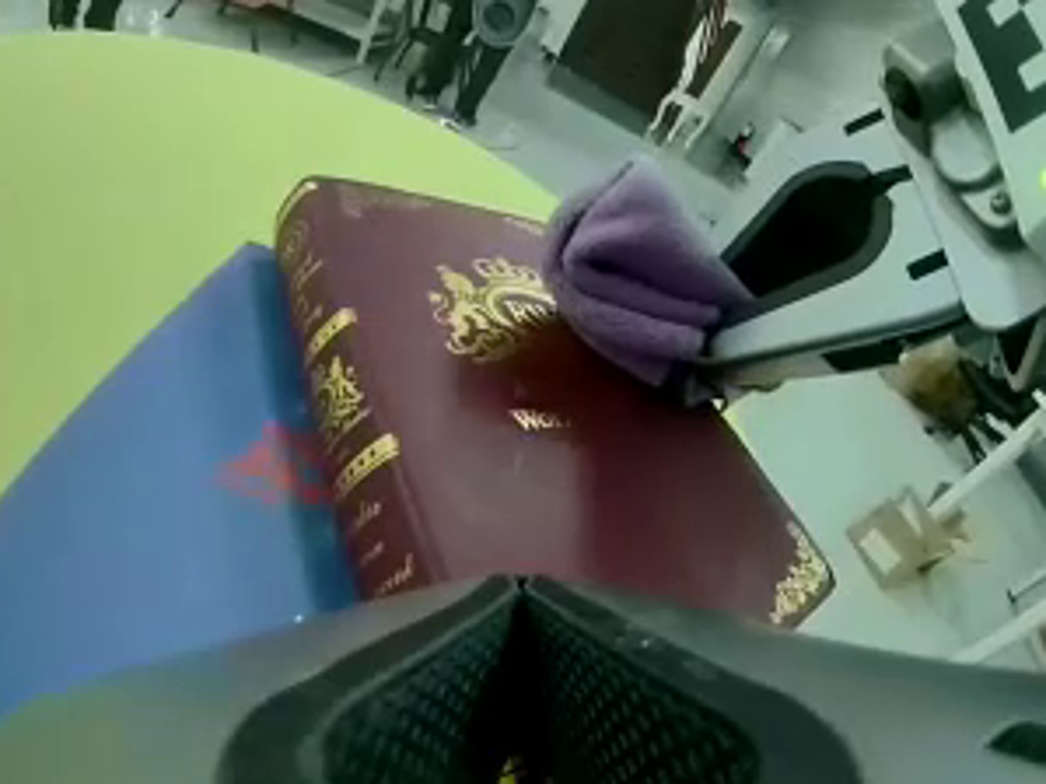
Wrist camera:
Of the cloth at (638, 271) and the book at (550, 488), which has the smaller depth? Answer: Going with the book.
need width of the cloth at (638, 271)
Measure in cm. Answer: Somewhere near 6 centimetres.
